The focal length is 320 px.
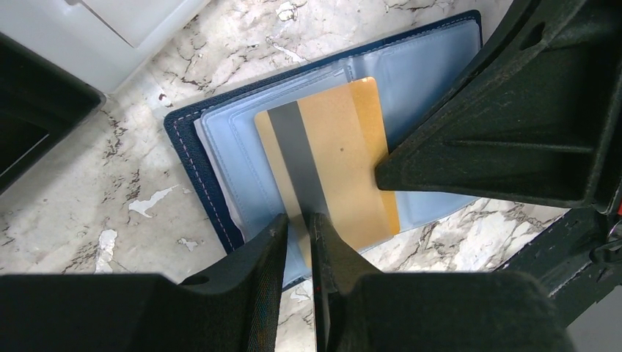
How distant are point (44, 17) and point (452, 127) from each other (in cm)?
13.0

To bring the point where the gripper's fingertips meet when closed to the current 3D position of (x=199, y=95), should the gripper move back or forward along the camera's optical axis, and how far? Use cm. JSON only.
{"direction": "back", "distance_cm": 2.1}

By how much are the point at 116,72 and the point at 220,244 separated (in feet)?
0.286

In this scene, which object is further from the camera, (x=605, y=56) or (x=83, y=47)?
(x=605, y=56)

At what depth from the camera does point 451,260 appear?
21.2cm

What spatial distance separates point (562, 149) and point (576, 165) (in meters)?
0.012

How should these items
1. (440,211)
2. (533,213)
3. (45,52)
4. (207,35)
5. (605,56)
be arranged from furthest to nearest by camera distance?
(533,213)
(440,211)
(207,35)
(605,56)
(45,52)

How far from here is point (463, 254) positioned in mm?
215

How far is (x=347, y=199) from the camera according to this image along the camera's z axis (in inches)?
6.09

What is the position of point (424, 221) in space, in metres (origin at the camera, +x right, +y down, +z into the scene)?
(0.063, 0.023, 0.181)

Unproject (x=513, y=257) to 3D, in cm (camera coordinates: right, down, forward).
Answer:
(15.0, 5.8, 23.8)

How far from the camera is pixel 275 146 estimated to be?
13.5cm

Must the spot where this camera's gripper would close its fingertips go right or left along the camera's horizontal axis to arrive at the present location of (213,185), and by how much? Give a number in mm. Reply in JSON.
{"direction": "left", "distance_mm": 35}

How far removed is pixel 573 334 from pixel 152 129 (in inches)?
15.53

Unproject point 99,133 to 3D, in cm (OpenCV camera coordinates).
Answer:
(-8.1, -1.8, 11.9)

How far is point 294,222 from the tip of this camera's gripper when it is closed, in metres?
0.002

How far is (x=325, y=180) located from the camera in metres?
0.147

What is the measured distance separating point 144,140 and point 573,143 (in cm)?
16.0

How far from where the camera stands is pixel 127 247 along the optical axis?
0.441 ft

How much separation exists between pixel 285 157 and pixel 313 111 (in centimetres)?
2.3

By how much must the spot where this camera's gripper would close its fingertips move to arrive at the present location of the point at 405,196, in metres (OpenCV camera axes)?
(0.056, -0.010, 0.021)

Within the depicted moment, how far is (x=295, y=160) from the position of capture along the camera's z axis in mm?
140

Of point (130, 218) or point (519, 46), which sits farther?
point (130, 218)

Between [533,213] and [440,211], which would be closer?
[440,211]

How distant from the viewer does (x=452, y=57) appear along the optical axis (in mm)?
155

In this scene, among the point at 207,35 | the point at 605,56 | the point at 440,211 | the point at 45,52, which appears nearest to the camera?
the point at 45,52

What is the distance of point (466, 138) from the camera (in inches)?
5.09
